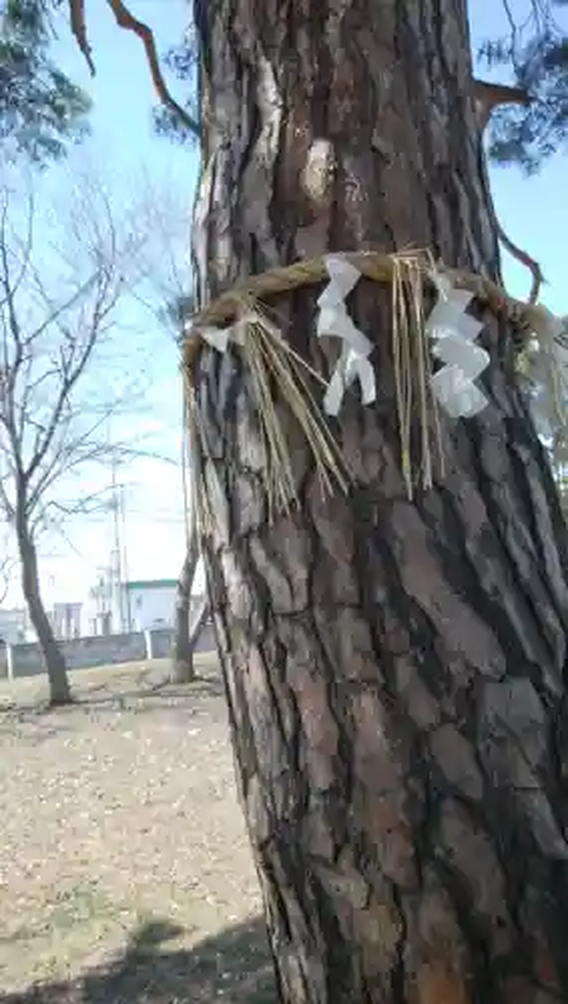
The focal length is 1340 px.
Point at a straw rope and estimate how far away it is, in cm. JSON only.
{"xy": [300, 372], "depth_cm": 220.1}
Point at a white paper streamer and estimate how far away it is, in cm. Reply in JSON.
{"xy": [348, 334], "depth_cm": 216.6}
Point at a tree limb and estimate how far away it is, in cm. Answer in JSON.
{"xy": [484, 115], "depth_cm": 278.0}
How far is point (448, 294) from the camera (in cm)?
219.3
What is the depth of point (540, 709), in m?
2.10
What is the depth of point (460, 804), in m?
2.05
